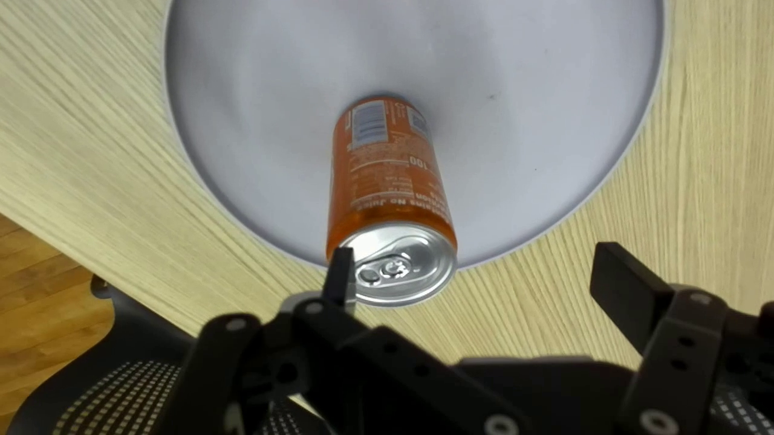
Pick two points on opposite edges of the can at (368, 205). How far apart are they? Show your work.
Actual size ≈ 5.2 cm
Opposite edges: (328, 216), (442, 187)
Size in the image = √((442 - 328)² + (216 - 187)²) = 118 px
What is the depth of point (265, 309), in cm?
36.2
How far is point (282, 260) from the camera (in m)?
0.33
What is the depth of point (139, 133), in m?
0.25
